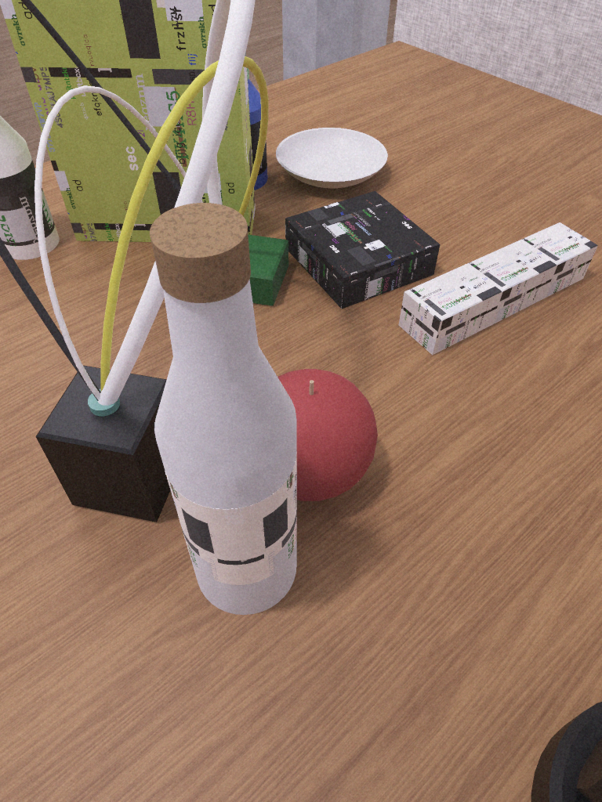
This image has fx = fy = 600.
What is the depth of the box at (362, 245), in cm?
53.6
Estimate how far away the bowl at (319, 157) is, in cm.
65.0
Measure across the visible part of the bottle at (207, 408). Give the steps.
Real size ≈ 5.5 cm
Edges: (158, 410), (293, 407)
Size in the image = √((293 − 158)² + (410 − 407)²) = 135 px
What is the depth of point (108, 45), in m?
0.447
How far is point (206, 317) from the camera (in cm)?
19.3
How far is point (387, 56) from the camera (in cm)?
89.2
